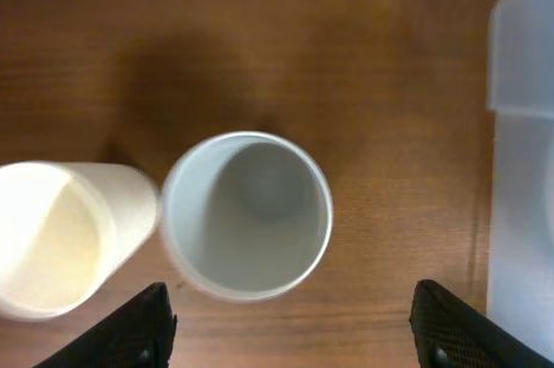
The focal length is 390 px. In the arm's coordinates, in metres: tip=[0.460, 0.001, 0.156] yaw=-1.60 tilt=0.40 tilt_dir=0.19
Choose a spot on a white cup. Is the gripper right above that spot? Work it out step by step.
White cup: pixel (52, 219)
Spot straight below the gripper: (317, 201)
Gap right in the picture ≈ -0.166 m
Gap up in the picture ≈ -0.011 m
Picture right, in the arm's axes = (cos(yaw), sin(yaw)) = (cos(-1.60), sin(-1.60)) = (-0.029, -1.000)
Picture up, in the arm's axes = (-sin(yaw), cos(yaw)) = (1.000, -0.029)
Move = gap right × picture right + gap up × picture up = -0.166 × (-0.029, -1.000) + (-0.011) × (1.000, -0.029) = (-0.006, 0.166) m
Goal = tip + move = (0.460, 0.001) + (-0.006, 0.166) = (0.454, 0.167) m
Distance to move = √((-0.006)² + 0.166²) = 0.166 m
Lined up (within 0.02 m)? 0.166 ≥ 0.02, so no
